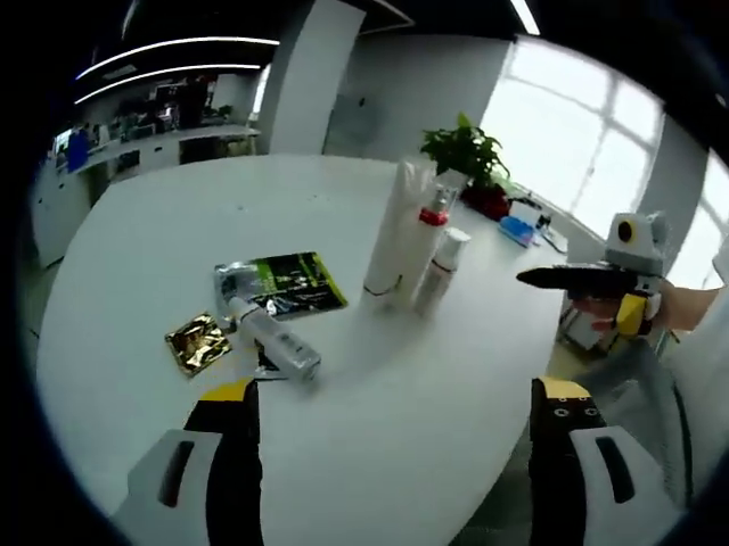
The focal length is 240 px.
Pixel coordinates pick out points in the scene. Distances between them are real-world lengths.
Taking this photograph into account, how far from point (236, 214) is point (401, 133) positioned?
2.585m

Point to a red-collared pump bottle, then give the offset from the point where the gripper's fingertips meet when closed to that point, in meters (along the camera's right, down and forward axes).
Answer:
[424,248], offset (0.044, -0.088, 0.152)

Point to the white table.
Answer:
[148, 228]

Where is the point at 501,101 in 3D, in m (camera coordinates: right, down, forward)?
(1.093, -1.724, 1.658)

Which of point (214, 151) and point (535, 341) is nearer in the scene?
point (535, 341)

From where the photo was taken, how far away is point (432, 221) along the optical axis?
25.9 centimetres

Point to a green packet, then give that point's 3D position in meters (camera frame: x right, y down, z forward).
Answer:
(291, 281), at (-0.126, 0.001, 0.295)

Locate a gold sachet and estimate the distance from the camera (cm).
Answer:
(197, 342), 18.2 cm

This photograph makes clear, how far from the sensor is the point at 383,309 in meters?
0.309

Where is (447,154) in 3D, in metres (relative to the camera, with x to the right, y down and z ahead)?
(0.241, -0.518, 0.874)

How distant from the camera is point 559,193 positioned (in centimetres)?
165.9

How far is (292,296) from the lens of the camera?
27.6 centimetres

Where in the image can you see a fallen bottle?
(275,339)

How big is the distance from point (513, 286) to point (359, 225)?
35.4 cm

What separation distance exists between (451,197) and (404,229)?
0.244 ft

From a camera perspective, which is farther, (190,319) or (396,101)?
(396,101)

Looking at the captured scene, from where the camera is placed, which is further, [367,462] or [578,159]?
[578,159]

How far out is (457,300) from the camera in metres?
0.371

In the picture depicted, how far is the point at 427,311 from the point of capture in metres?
0.305

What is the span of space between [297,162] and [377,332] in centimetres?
86.3

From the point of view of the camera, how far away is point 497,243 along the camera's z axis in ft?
2.199

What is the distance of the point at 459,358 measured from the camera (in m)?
0.274

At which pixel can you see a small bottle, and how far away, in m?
(442,269), 0.267 m
